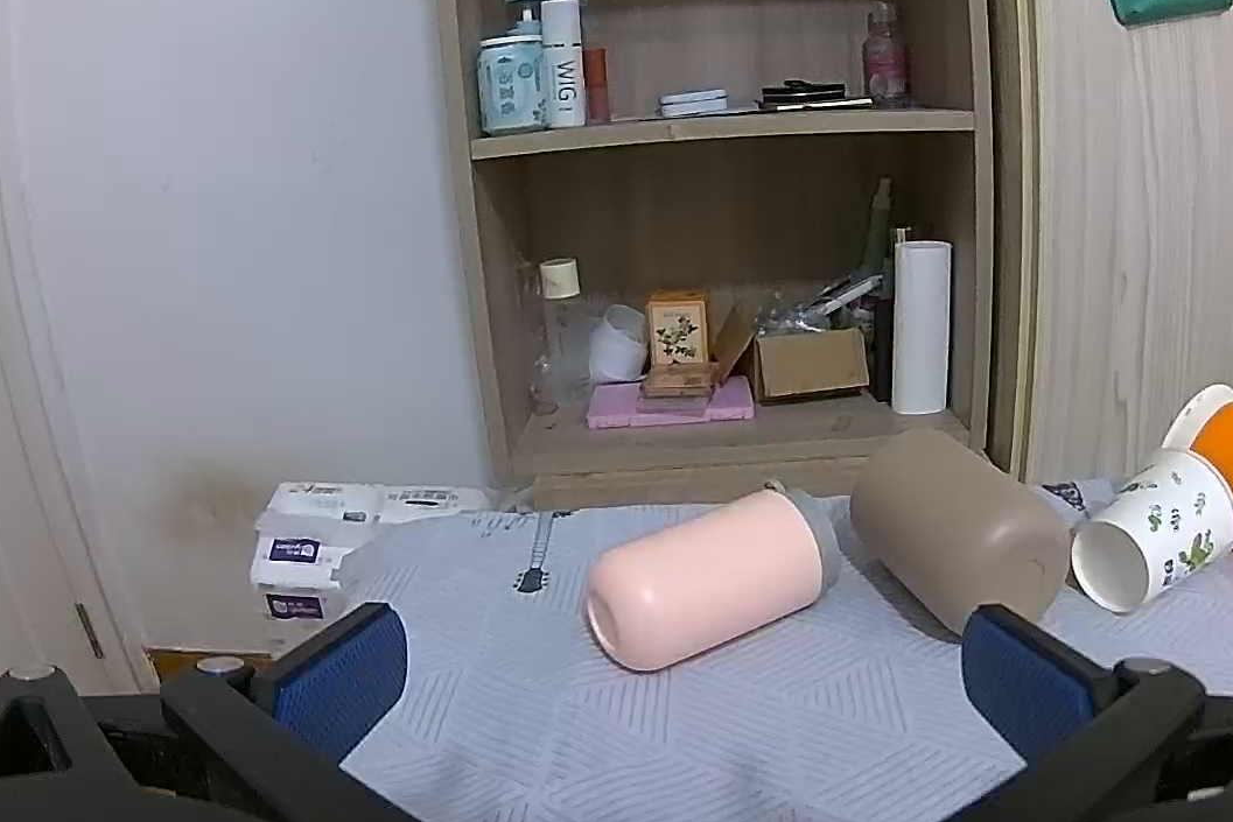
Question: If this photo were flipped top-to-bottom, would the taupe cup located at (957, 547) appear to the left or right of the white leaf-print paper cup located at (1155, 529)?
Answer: Left.

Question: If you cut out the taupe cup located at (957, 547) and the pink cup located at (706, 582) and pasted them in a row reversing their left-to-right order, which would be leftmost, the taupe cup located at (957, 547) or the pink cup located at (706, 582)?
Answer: The taupe cup.

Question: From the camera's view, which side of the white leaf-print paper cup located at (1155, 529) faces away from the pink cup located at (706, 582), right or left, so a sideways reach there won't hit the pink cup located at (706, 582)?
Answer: Right.

